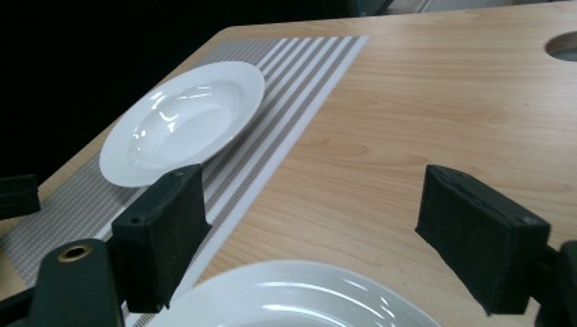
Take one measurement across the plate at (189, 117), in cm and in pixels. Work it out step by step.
Actual size ≈ 20.4 cm
Edge pixels: (99, 164), (264, 82)
Size in pixels = √((264 − 99)² + (164 − 82)²) = 184 px
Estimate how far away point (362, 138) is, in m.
0.272
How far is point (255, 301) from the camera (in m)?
0.156
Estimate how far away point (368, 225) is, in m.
0.214
